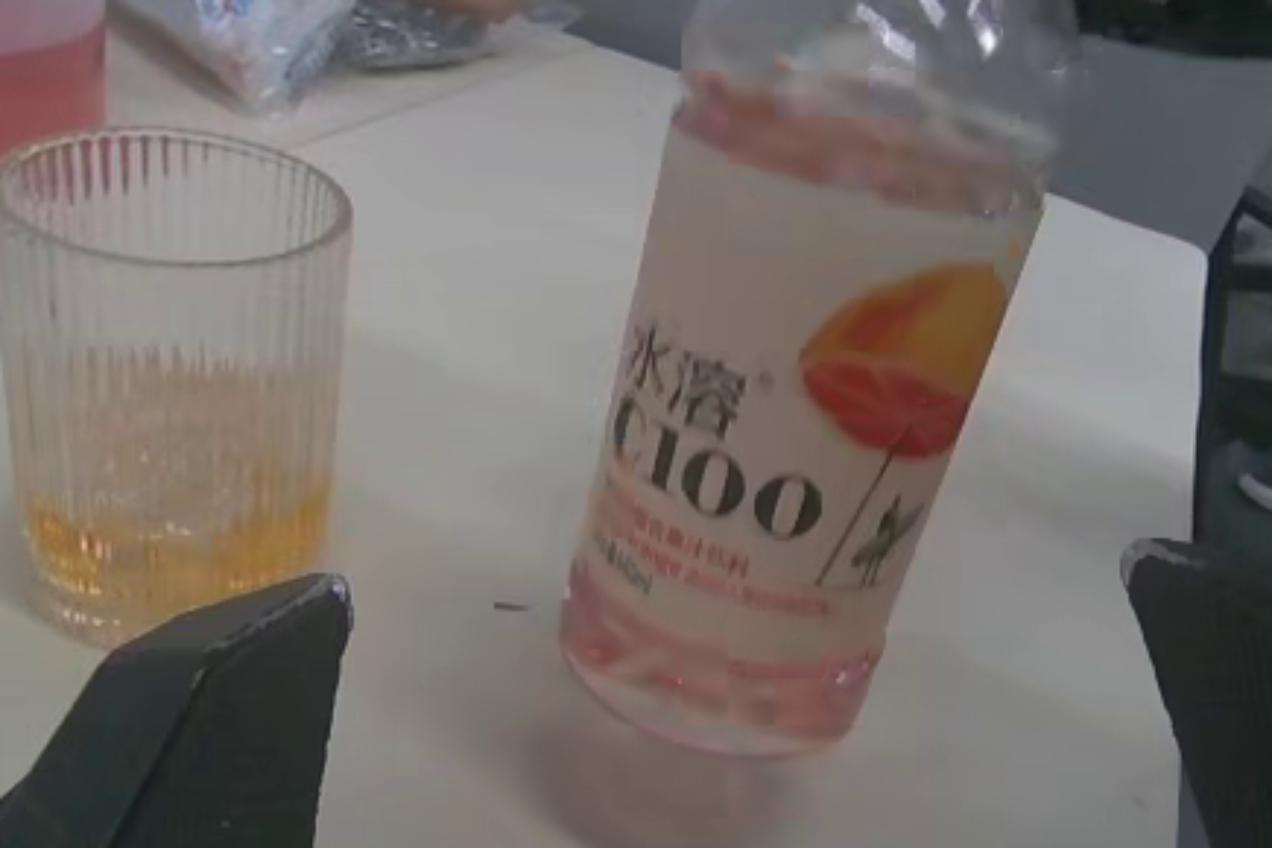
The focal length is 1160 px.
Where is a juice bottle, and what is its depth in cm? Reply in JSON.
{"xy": [878, 51], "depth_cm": 16.4}
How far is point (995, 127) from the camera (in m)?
0.169
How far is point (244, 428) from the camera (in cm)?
22.9
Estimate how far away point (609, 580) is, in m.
0.218
